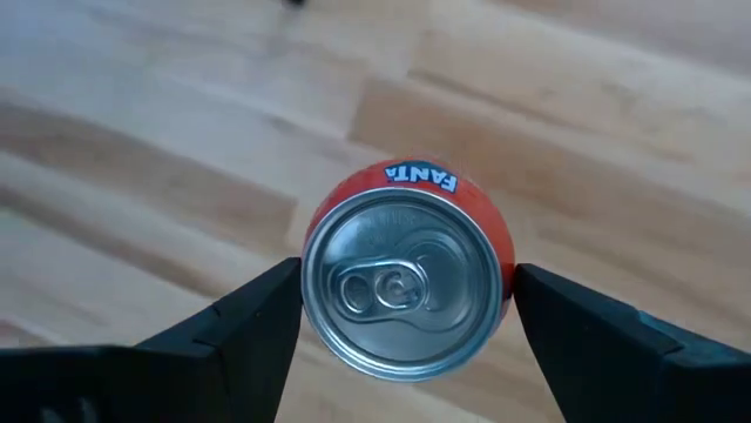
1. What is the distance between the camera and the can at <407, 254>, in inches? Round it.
4
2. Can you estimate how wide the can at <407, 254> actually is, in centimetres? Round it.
6
